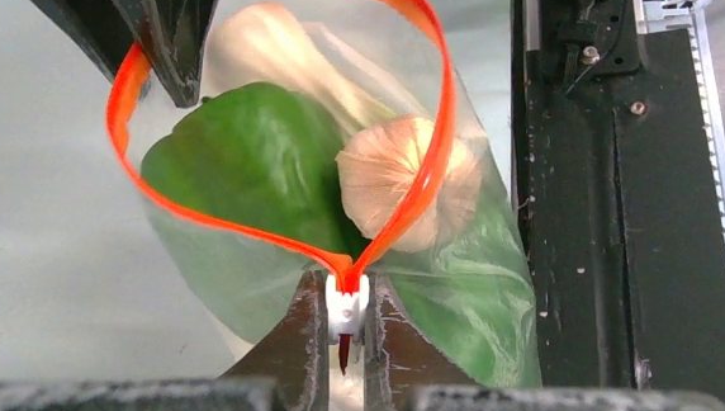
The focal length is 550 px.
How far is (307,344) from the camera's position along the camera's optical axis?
91 millimetres

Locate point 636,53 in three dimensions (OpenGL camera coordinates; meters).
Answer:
(0.206, 0.113, -0.410)

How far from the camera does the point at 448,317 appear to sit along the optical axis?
0.182 meters

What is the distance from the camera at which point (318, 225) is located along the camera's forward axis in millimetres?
182

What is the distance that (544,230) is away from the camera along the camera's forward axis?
0.381 meters

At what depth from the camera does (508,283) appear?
0.216 metres

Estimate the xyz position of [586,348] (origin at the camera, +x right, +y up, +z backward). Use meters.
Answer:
(0.141, -0.090, -0.343)

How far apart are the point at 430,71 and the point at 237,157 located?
30.2cm

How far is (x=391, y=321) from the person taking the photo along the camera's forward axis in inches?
4.04

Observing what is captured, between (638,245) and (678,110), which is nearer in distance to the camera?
(638,245)

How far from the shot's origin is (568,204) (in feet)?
1.259

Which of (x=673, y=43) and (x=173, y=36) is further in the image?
(x=673, y=43)

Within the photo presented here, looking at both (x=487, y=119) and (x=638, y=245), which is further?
(x=487, y=119)

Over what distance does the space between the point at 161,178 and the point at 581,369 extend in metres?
0.279

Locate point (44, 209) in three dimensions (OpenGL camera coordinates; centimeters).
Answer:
(-30.2, -0.4, -51.4)

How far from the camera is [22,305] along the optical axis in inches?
18.71

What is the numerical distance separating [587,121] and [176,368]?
0.361 metres

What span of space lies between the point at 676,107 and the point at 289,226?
33.5cm

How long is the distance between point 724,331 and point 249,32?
0.319 metres

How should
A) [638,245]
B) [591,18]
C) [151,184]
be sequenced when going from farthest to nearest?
[591,18]
[638,245]
[151,184]

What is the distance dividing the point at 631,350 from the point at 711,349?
0.044 metres

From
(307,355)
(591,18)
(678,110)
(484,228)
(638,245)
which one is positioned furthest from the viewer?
(591,18)

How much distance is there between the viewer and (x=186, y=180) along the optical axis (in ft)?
0.612
